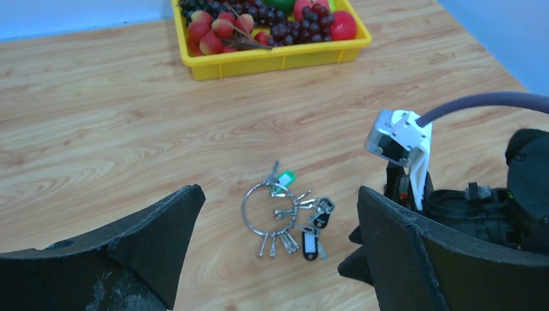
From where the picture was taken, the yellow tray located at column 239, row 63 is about 51.8 centimeters away.
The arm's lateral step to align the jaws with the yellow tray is 7.5 centimeters left.
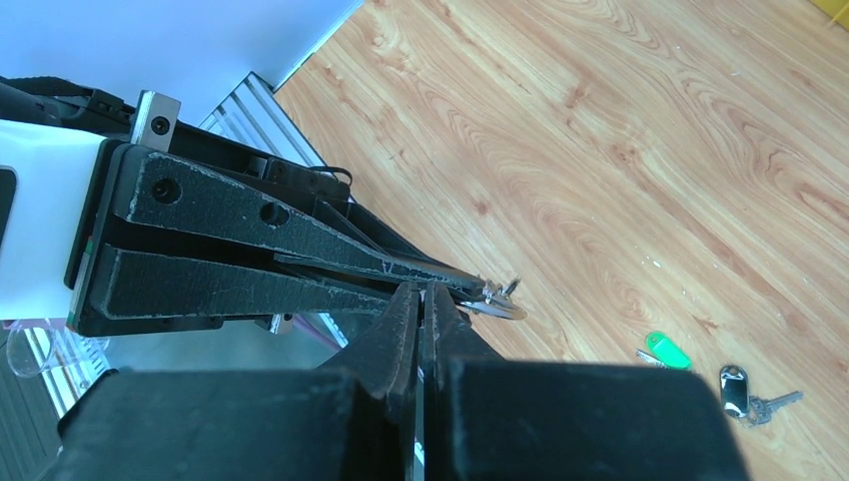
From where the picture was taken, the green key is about 43.8 centimeters away.
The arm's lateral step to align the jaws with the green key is 25.4 centimeters right.
